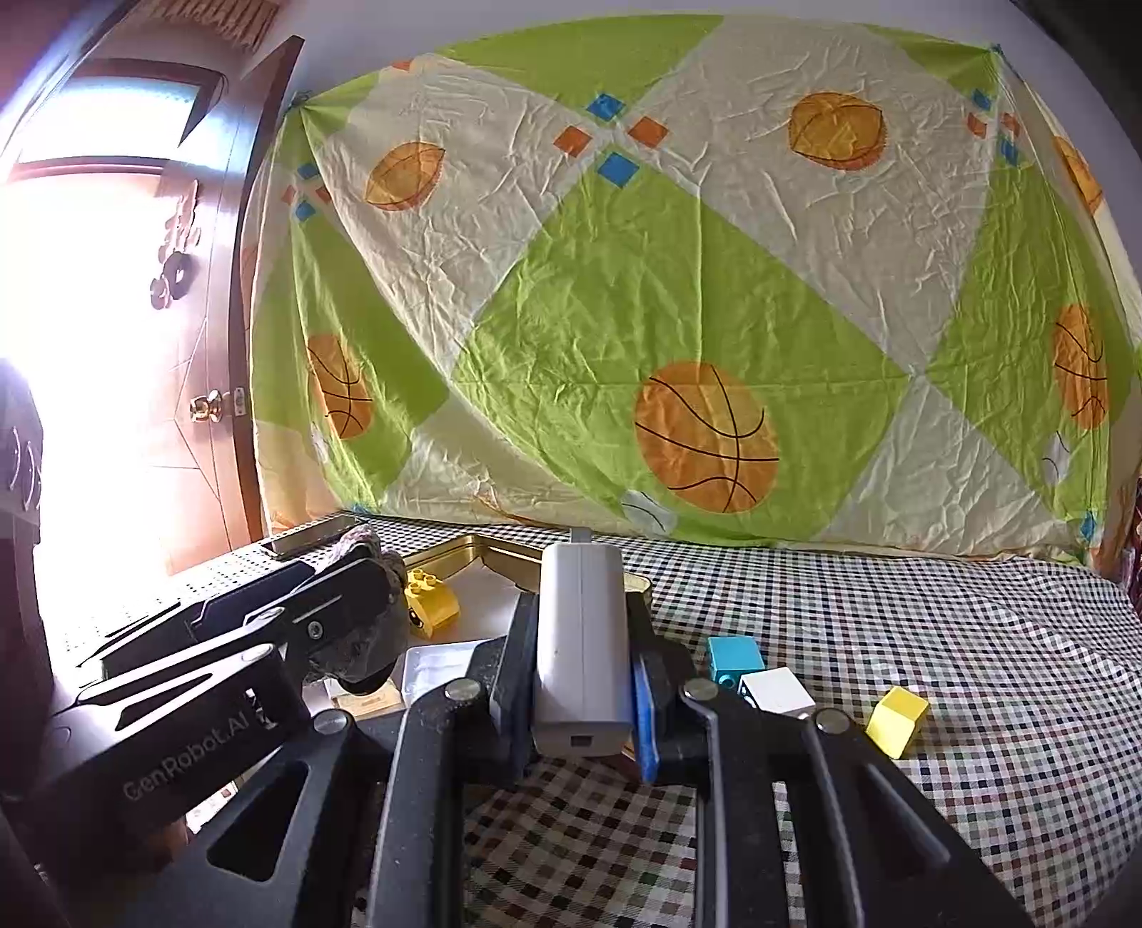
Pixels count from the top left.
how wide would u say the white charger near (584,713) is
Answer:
Just about 2.0 centimetres.
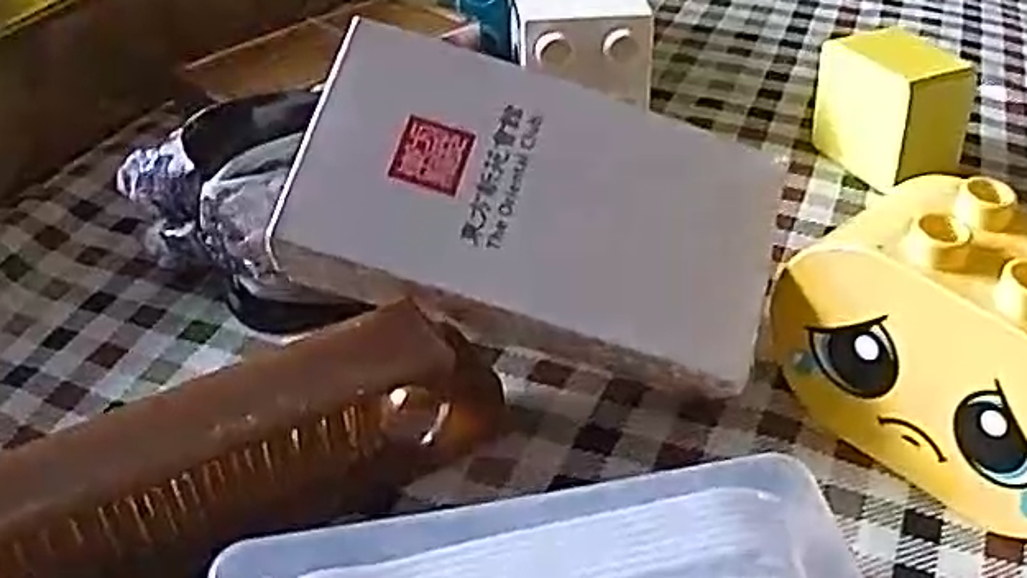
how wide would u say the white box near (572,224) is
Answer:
Just about 4.4 centimetres.
